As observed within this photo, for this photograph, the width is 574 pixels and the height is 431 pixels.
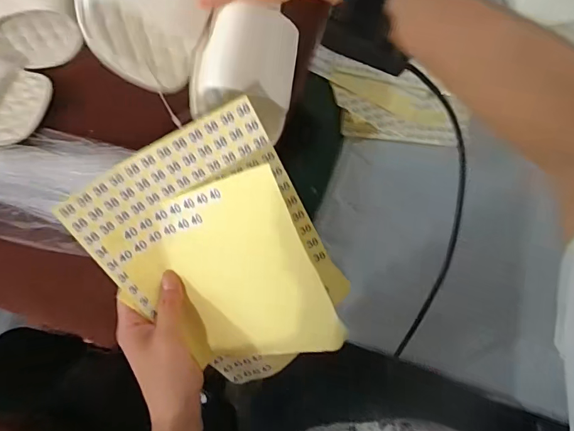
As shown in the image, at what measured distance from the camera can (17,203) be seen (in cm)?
41.9

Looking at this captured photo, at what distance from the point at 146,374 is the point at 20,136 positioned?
302 millimetres

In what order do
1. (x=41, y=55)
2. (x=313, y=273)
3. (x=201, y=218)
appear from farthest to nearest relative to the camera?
(x=41, y=55)
(x=201, y=218)
(x=313, y=273)

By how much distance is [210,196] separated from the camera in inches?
13.19

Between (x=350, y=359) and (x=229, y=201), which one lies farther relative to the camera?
(x=350, y=359)

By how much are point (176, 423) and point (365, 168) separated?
1.220ft

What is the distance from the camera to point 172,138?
32.7 cm

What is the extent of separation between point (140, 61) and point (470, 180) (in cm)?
34.4

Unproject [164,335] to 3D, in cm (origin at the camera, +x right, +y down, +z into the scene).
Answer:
(-9.9, 9.7, 34.4)

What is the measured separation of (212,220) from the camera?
343 mm

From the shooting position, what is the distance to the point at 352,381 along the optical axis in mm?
512

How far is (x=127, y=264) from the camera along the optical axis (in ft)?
1.161

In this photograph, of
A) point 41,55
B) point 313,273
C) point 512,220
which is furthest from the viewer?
point 41,55

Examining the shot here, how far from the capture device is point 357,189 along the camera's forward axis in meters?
0.568

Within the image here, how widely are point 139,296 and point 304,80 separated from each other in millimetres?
357

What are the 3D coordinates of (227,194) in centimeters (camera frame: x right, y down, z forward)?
(-4.6, -1.6, 32.6)

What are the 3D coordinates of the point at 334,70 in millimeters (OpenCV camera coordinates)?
(67, -204, 600)

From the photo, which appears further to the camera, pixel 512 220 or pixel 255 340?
pixel 512 220

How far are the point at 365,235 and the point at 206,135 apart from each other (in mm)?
298

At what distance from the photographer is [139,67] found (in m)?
0.350

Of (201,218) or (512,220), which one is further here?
(512,220)

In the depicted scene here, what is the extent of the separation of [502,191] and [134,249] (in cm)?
35.3

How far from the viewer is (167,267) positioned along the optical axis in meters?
0.370
